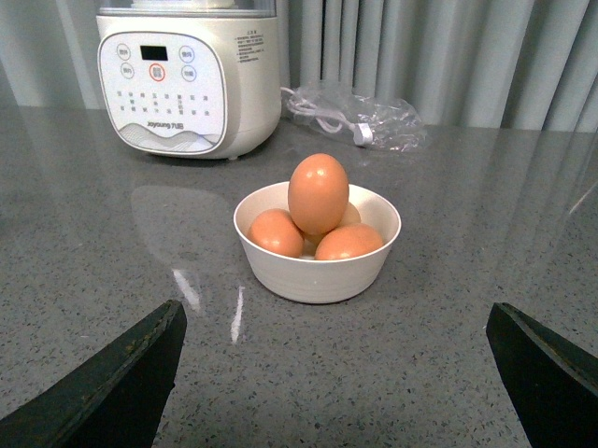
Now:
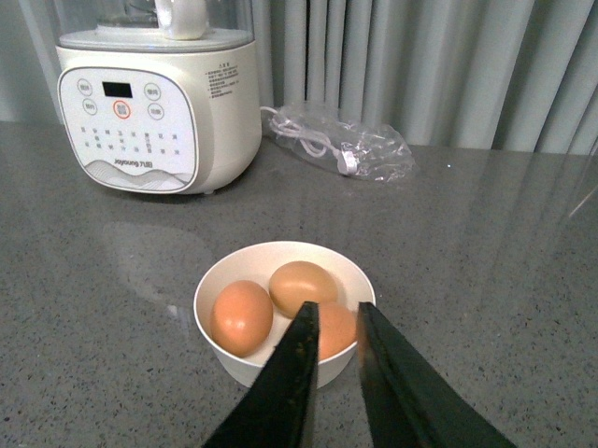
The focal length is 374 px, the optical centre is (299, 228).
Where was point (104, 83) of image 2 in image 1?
[141, 47]
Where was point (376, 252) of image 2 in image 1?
[395, 203]
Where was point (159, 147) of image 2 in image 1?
[190, 108]
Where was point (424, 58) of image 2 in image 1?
[435, 39]
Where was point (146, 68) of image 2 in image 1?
[181, 31]
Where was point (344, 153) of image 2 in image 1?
[360, 124]
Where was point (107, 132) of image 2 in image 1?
[142, 95]
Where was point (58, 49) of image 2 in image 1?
[98, 18]
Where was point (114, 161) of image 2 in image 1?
[147, 124]
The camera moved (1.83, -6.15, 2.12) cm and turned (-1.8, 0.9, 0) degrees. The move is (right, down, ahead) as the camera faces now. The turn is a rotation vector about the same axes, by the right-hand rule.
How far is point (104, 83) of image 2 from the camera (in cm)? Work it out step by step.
In image 1: (141, 47)
Lens distortion: small
With the camera's turn undone = (141, 47) rotated by (1.8, -0.9, 0) degrees = (131, 31)
Parallax in y = 31 − 83 = -52 px
Pixels from centre = 31 − 228 = -197 px
Depth = (focal length × move down − pixels from centre × move ahead) / parallax = (374 × (-6.15) − (-197) × 2.12) / (-52) = (-2300.1 − (-417.64)) / (-52) = -1882.46 / (-52) = 36.2 cm
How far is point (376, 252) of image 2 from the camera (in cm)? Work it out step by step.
In image 1: (395, 203)
Lens distortion: small
With the camera's turn undone = (395, 203) rotated by (1.8, -0.9, 0) degrees = (389, 191)
Parallax in y = 191 − 252 = -61 px
Pixels from centre = 191 − 228 = -37 px
Depth = (focal length × move down − pixels from centre × move ahead) / parallax = (374 × (-6.15) − (-37) × 2.12) / (-61) = (-2300.1 − (-78.44)) / (-61) = -2221.66 / (-61) = 36.4 cm
